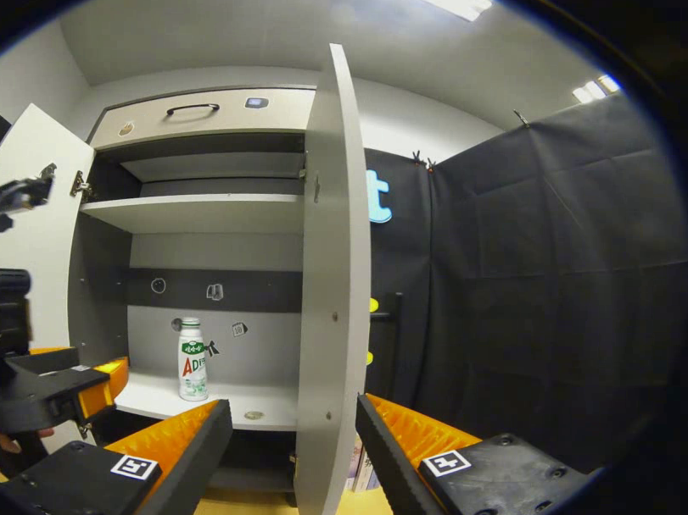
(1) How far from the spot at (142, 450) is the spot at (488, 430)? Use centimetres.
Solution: Approx. 107.0 cm.
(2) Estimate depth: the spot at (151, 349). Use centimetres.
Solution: Approx. 57.9 cm.
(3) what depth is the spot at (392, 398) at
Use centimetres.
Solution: Approx. 106.2 cm.
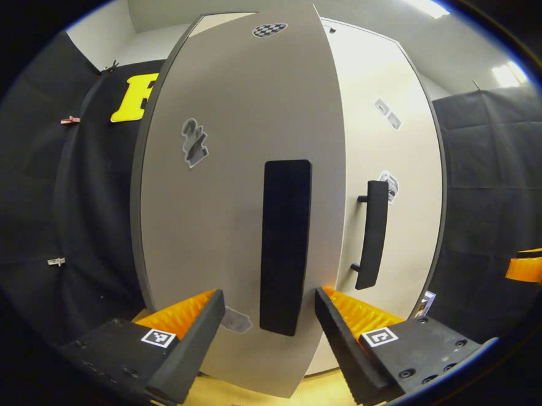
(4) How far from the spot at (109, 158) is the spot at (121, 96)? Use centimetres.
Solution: Approx. 36.4 cm.
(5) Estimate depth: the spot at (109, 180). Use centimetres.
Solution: Approx. 61.4 cm.
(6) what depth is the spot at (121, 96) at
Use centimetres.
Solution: Approx. 59.5 cm.
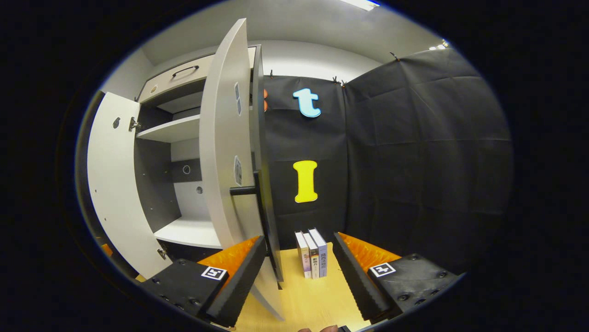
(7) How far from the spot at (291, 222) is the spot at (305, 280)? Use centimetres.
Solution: Approx. 55.0 cm.
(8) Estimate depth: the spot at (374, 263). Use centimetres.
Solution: Approx. 7.2 cm.
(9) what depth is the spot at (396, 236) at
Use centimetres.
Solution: Approx. 64.2 cm.
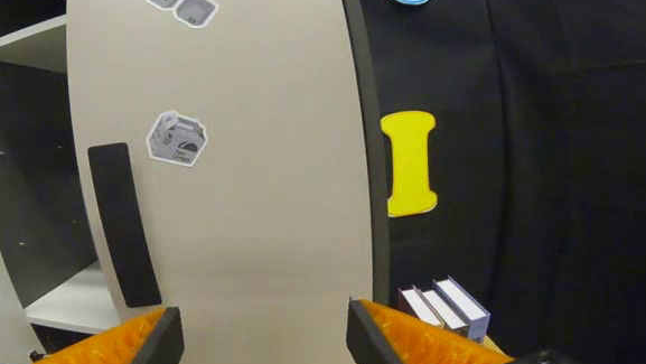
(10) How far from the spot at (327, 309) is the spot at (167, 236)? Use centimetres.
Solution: Approx. 18.3 cm.
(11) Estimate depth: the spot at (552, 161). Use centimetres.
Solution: Approx. 86.0 cm.
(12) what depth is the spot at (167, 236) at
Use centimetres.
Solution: Approx. 31.2 cm.
